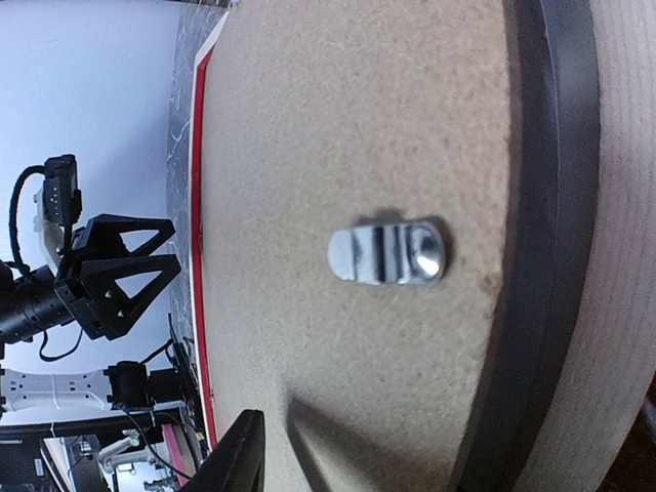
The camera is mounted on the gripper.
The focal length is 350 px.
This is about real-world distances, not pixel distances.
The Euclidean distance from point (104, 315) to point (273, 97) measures 21.9 cm.
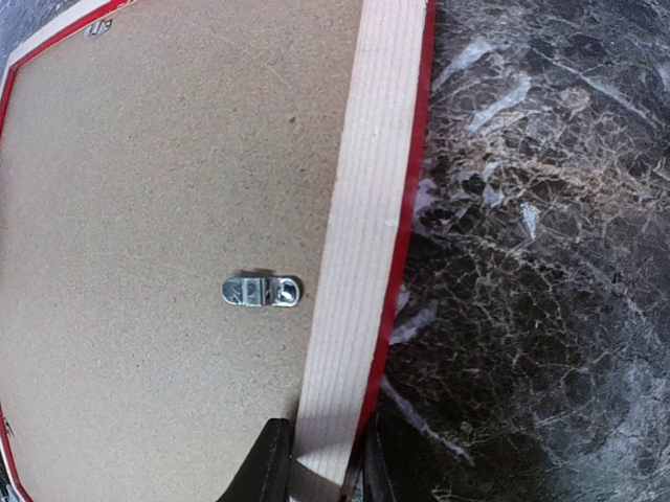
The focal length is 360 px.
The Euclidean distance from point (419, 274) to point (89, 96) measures 16.5 cm.
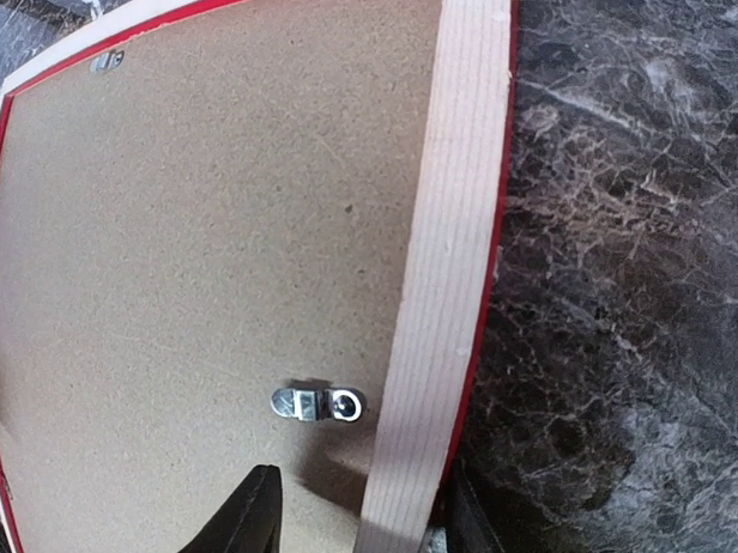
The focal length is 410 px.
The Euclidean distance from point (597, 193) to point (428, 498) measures 8.2 cm.
